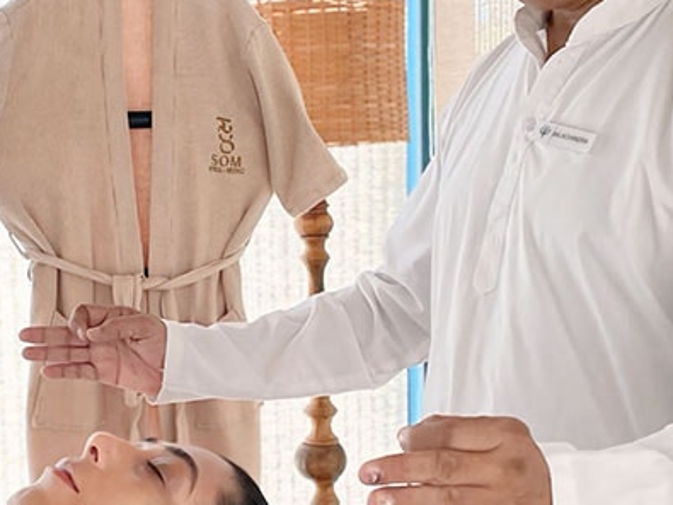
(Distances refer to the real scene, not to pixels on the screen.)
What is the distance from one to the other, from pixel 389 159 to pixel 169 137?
36.1 inches

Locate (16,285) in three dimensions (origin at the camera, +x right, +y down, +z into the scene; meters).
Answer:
(-0.65, 0.07, 2.75)

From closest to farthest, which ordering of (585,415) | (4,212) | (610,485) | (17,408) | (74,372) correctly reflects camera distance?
1. (610,485)
2. (585,415)
3. (74,372)
4. (4,212)
5. (17,408)

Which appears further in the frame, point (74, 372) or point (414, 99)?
point (414, 99)

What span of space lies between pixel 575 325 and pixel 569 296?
33 millimetres

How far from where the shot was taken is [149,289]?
2.31 m

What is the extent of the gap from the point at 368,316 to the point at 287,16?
0.63m

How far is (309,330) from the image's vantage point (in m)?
1.92

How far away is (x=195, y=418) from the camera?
7.84 feet

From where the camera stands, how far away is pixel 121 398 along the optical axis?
2.32 m

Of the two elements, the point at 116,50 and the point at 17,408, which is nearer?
the point at 116,50

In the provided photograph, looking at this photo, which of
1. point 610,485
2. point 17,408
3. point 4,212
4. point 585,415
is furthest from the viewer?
point 17,408

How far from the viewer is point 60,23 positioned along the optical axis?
2.25 m

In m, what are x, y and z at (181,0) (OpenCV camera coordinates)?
(-0.26, -0.43, 2.30)

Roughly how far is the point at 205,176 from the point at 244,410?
0.42m

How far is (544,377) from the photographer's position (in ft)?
5.16

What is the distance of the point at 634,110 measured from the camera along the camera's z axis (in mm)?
1516

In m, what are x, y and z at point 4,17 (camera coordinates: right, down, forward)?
(-0.55, -0.39, 2.25)

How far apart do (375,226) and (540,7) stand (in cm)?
150

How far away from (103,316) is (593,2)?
0.79m

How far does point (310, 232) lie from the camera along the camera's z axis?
2.38m

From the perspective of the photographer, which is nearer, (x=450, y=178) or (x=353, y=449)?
(x=450, y=178)

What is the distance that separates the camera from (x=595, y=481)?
1.16 m
